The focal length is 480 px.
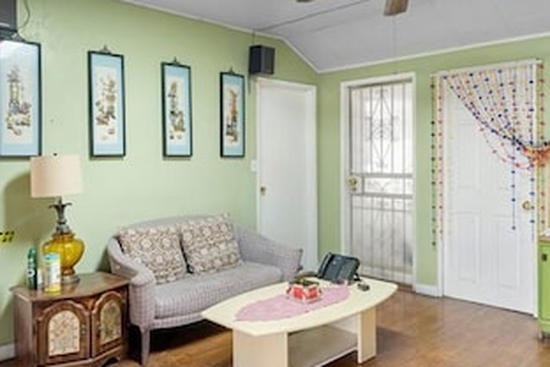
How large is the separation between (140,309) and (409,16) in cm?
333

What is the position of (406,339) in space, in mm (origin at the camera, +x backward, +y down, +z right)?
(-3722, 1177, 999)

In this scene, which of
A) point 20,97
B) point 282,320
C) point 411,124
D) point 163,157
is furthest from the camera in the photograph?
point 411,124

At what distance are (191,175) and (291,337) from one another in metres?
1.75

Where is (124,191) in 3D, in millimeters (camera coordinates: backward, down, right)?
(-3962, 57, -1237)

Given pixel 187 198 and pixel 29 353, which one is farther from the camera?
pixel 187 198

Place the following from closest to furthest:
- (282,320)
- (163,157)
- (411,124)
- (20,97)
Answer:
1. (282,320)
2. (20,97)
3. (163,157)
4. (411,124)

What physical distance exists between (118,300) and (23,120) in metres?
1.44

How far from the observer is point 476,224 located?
4557 mm

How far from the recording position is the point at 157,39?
13.6ft

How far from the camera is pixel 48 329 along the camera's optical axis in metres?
3.03

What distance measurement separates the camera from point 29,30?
11.2 ft

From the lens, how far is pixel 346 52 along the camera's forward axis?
5.12 metres

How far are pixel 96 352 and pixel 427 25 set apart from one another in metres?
3.78

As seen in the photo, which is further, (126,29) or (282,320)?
(126,29)

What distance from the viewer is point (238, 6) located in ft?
13.5

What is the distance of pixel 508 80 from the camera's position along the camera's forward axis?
424cm

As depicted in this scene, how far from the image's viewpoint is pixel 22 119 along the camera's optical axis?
339 cm

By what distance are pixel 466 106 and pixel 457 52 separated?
534mm

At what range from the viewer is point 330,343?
3396 millimetres

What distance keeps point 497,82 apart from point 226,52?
2548 millimetres

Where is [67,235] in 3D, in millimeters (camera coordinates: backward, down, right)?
(-3324, 349, -1421)

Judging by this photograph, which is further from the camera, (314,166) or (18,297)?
(314,166)
